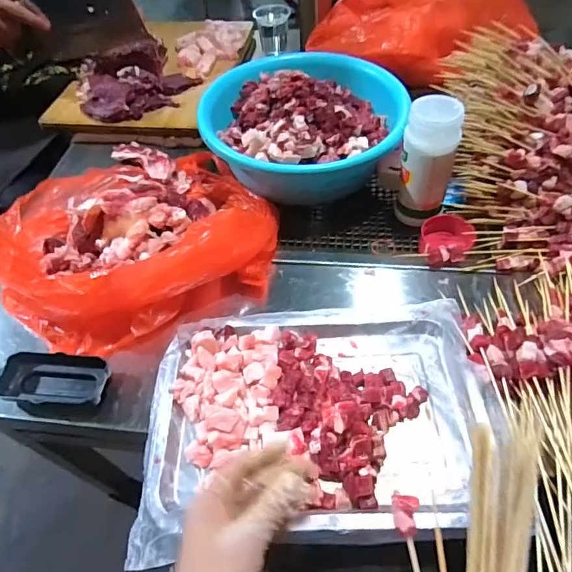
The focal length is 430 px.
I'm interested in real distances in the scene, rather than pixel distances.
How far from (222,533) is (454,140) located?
0.459 m

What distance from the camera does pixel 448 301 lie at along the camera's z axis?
480mm

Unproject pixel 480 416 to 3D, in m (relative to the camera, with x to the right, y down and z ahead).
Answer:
(0.178, 0.120, 0.395)

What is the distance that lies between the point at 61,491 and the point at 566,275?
1.007m

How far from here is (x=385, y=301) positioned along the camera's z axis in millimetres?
489

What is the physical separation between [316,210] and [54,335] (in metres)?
0.468

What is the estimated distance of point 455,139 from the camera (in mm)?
494

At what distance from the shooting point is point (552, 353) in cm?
39.5

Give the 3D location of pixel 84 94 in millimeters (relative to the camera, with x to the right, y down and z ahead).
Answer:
(-349, -332, 745)

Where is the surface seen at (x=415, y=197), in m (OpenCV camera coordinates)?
(0.165, -0.114, 0.550)

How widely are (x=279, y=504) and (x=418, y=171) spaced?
412 millimetres

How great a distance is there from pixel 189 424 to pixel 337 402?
0.145 meters

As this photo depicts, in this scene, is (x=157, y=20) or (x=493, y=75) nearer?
(x=493, y=75)

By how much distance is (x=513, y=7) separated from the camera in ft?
2.306

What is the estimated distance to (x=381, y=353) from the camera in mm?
456

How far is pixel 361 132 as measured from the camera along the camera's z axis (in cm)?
60.0

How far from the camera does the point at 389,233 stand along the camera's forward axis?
1.924ft

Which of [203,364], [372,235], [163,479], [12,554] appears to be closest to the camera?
[163,479]

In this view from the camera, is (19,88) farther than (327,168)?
Yes

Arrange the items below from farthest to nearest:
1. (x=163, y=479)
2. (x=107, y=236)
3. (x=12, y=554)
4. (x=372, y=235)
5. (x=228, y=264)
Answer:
(x=12, y=554) > (x=372, y=235) > (x=107, y=236) > (x=228, y=264) > (x=163, y=479)

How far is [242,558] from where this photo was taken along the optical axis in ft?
0.865

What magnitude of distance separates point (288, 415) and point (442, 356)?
0.167 metres
